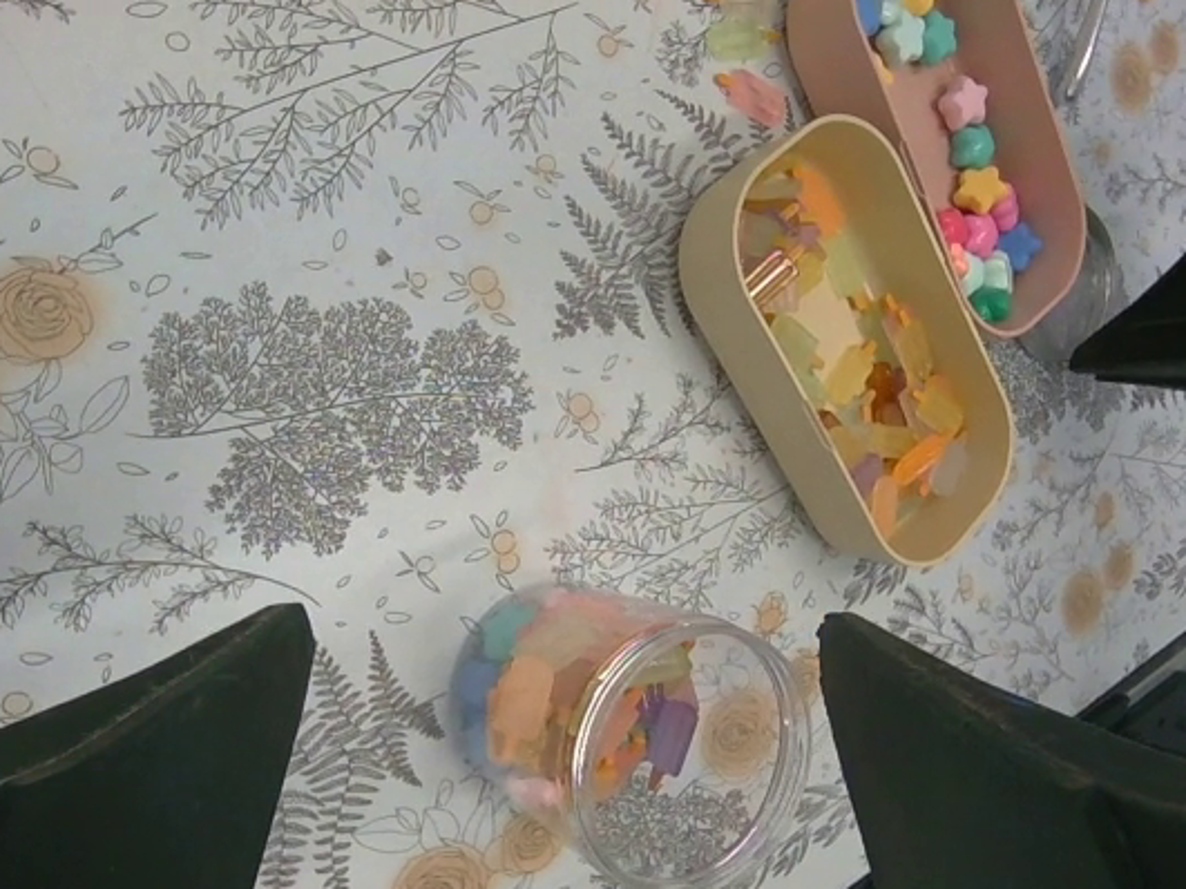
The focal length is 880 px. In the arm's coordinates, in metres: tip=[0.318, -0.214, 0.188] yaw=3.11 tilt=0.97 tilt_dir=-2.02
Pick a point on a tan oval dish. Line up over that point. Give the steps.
Tan oval dish: pixel (827, 45)
Spot straight below the gripper: (312, 564)
Gap right in the picture ≈ 0.194 m
Gap up in the picture ≈ 0.205 m
Picture right, in the arm's axes = (cos(yaw), sin(yaw)) = (cos(3.11), sin(3.11)) = (-1.000, 0.032)
Picture up, in the arm's axes = (-sin(yaw), cos(yaw)) = (-0.032, -1.000)
Move = gap right × picture right + gap up × picture up = 0.194 × (-1.000, 0.032) + 0.205 × (-0.032, -1.000) = (-0.201, -0.199) m
Target = tip + move = (0.318, -0.214) + (-0.201, -0.199) = (0.117, -0.413) m
Distance to move = √((-0.201)² + (-0.199)²) = 0.283 m
Already lined up (within 0.02 m)? 0.283 ≥ 0.02, so no
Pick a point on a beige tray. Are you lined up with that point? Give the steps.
Beige tray: pixel (883, 208)
Spot straight below the gripper: (312, 564)
Gap right in the picture ≈ 0.227 m
Gap up in the picture ≈ 0.146 m
Picture right, in the arm's axes = (cos(yaw), sin(yaw)) = (cos(3.11), sin(3.11)) = (-1.000, 0.032)
Picture up, in the arm's axes = (-sin(yaw), cos(yaw)) = (-0.032, -1.000)
Move = gap right × picture right + gap up × picture up = 0.227 × (-1.000, 0.032) + 0.146 × (-0.032, -1.000) = (-0.232, -0.139) m
Target = tip + move = (0.318, -0.214) + (-0.232, -0.139) = (0.086, -0.353) m
Distance to move = √((-0.232)² + (-0.139)²) = 0.270 m
Lined up (within 0.02 m)? 0.270 ≥ 0.02, so no
